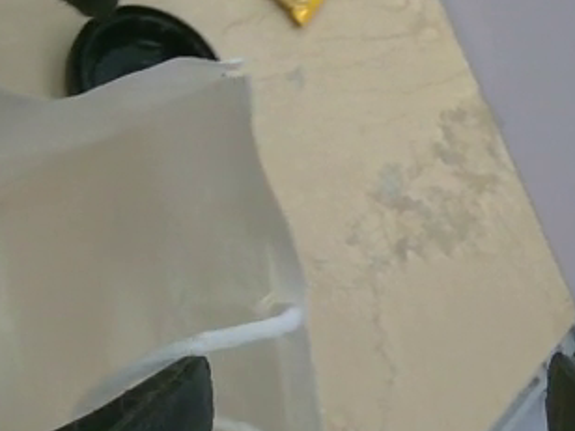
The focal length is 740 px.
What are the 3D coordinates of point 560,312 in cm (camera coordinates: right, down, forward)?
(26.7, 9.4, 68.7)

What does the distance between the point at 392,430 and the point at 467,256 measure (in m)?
0.17

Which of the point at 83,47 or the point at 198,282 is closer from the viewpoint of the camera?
the point at 198,282

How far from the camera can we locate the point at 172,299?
0.25 metres

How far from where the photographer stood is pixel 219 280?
231 mm

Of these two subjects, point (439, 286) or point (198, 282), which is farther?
point (439, 286)

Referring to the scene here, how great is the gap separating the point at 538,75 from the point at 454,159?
9.9cm

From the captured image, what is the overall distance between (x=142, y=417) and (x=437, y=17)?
0.58 metres

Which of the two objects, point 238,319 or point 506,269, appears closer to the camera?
point 238,319

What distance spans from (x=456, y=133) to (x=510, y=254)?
0.12m

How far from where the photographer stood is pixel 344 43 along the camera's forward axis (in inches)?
22.62

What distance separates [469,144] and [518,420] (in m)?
0.27

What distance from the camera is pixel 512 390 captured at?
636mm

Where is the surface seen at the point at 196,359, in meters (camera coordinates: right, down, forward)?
(-0.017, 0.028, 0.142)

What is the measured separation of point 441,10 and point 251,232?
1.576 feet

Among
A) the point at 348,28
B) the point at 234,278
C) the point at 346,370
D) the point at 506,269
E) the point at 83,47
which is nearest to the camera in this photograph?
the point at 234,278

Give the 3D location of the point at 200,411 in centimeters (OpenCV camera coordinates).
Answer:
(-1.6, 3.7, 14.0)

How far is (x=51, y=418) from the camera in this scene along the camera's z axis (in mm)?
423

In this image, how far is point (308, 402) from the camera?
0.21 metres

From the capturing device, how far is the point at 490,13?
614 millimetres

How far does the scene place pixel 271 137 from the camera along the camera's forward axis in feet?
1.73

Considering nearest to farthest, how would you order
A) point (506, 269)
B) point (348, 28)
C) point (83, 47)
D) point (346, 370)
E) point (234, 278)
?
point (234, 278), point (83, 47), point (346, 370), point (348, 28), point (506, 269)

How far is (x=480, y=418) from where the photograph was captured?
61.0cm
